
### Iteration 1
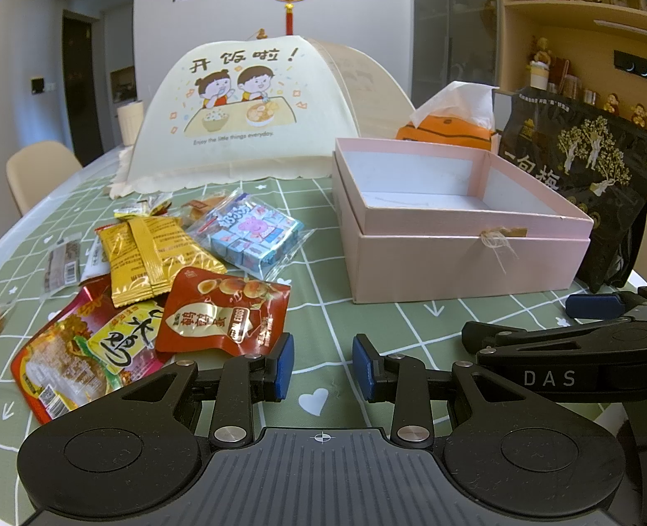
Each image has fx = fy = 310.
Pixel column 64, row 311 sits 15.8 cm from the camera.
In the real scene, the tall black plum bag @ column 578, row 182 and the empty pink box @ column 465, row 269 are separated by 18.7 cm, point to point.

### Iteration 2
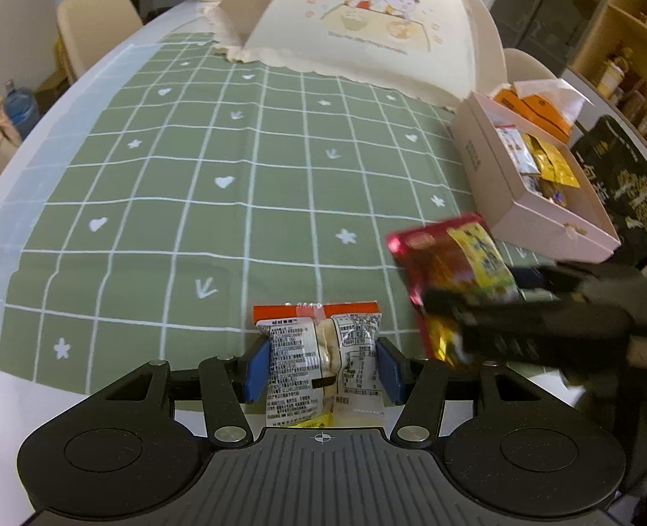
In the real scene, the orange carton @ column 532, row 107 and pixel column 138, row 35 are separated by 74.4 cm, point to point.
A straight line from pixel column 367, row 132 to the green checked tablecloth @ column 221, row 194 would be 17.7 cm long.
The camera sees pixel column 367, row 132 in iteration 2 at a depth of 31.4 cm.
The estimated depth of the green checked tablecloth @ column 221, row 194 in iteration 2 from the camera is 22.5 cm.
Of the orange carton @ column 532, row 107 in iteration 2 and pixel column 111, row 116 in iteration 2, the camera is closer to pixel column 111, row 116 in iteration 2.
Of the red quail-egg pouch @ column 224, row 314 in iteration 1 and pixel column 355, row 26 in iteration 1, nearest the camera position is the red quail-egg pouch @ column 224, row 314 in iteration 1.
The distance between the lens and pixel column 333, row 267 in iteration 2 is 21.3 cm.
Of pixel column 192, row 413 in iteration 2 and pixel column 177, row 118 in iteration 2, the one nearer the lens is pixel column 192, row 413 in iteration 2.
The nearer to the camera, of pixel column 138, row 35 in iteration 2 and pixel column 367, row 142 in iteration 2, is pixel column 367, row 142 in iteration 2.
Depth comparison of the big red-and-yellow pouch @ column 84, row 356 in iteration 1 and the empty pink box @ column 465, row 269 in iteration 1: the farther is the empty pink box.
